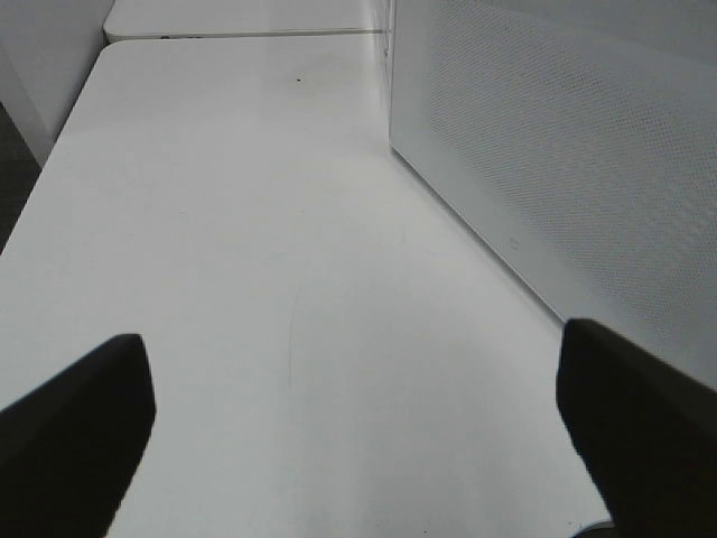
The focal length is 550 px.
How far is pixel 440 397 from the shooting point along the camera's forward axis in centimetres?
38.0

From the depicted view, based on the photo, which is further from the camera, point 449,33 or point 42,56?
point 42,56

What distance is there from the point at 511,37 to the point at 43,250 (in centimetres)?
41.1

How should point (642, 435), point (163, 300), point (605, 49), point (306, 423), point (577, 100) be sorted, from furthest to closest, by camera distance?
point (163, 300) > point (306, 423) > point (577, 100) > point (605, 49) > point (642, 435)

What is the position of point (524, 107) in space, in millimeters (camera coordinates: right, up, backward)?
(107, 87, -354)

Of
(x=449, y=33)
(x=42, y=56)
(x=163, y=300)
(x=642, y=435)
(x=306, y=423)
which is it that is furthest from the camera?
(x=42, y=56)

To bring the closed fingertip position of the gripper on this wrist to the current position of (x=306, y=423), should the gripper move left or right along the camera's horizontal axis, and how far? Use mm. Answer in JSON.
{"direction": "left", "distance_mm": 33}

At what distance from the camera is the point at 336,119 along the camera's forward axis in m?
0.590

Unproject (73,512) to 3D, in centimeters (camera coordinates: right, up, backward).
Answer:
(-4.6, -4.3, -9.0)

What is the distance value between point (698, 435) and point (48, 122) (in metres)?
0.656

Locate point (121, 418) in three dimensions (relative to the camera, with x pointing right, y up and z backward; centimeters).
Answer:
(-4.5, -3.3, -10.7)

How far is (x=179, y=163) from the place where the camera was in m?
0.550

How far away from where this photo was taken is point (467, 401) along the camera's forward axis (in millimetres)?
377

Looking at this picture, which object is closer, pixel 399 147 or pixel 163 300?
pixel 163 300

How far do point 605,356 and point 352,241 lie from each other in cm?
37.8

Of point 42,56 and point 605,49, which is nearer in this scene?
point 605,49

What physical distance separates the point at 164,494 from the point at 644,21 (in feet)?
1.211

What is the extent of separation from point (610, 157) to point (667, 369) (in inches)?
9.38

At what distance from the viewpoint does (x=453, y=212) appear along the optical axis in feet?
1.626

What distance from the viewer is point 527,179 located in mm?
379

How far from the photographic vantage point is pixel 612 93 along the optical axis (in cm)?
28.9

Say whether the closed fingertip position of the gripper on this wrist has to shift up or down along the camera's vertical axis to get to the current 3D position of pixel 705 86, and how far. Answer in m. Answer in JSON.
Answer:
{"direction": "up", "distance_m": 0.101}

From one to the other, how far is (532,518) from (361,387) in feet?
0.430

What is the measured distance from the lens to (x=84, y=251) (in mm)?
477

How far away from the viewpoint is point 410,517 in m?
0.331

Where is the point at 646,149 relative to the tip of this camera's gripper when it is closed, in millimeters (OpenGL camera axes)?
(147, 80, -162)

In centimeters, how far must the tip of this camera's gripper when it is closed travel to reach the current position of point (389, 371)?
28.0
